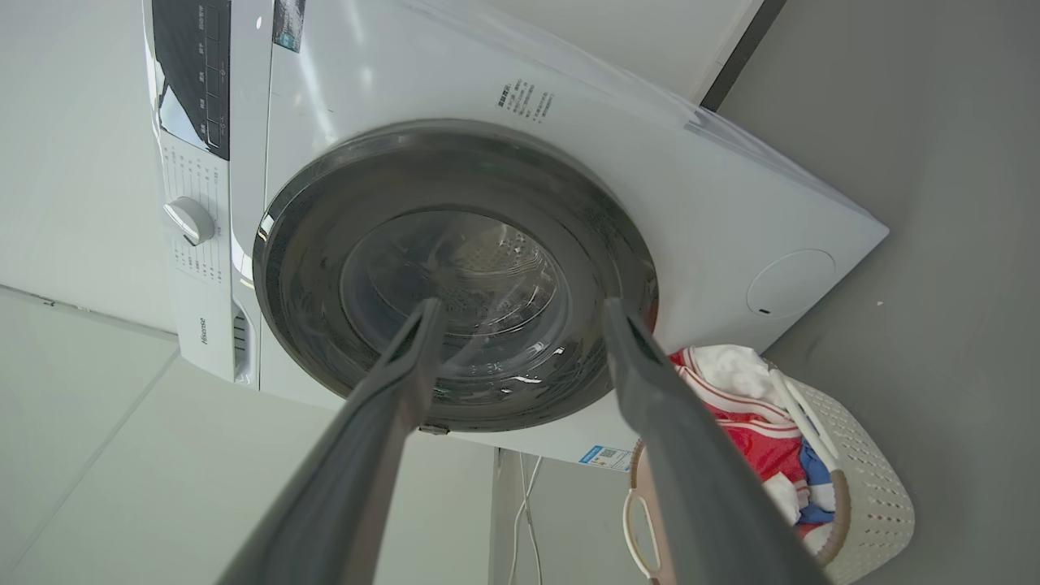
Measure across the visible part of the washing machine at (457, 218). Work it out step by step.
Real span ≈ 81.7 cm
Edge pixels: (157, 149), (814, 302)
Apparent span = √((814 − 157)² + (302 − 149)²) = 675 px
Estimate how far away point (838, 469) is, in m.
0.344
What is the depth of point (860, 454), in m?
0.379
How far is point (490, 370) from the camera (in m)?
0.624
